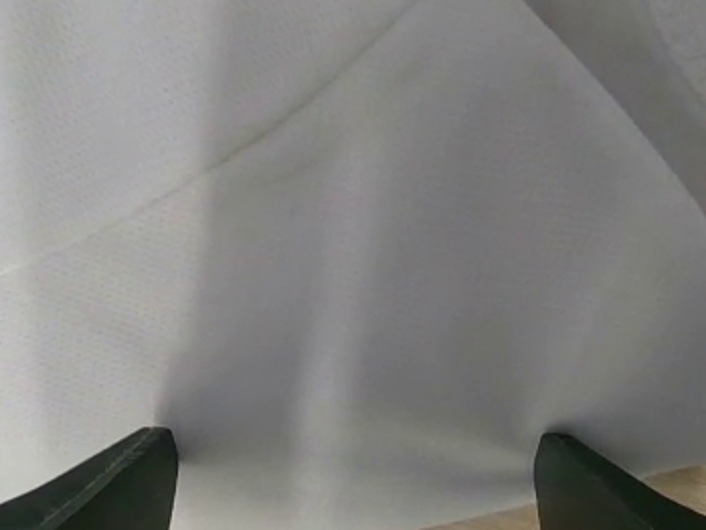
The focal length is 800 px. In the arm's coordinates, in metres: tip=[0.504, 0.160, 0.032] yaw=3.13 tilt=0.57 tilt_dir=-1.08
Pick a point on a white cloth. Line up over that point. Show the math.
White cloth: pixel (100, 150)
Spot straight below the gripper: (357, 437)
Gap right in the picture ≈ -0.046 m
Gap up in the picture ≈ 0.053 m
Picture right, in the arm's axes = (cos(yaw), sin(yaw)) = (cos(3.13), sin(3.13)) = (-1.000, 0.012)
Picture up, in the arm's axes = (-sin(yaw), cos(yaw)) = (-0.012, -1.000)
Move = gap right * picture right + gap up * picture up = -0.046 * (-1.000, 0.012) + 0.053 * (-0.012, -1.000) = (0.045, -0.054) m
New position = tip + move = (0.504, 0.160) + (0.045, -0.054) = (0.549, 0.106) m
Distance to move = sqrt(0.045^2 + (-0.054)^2) = 0.070 m
Lined up already (within 0.02 m)? 0.070 >= 0.02, so no
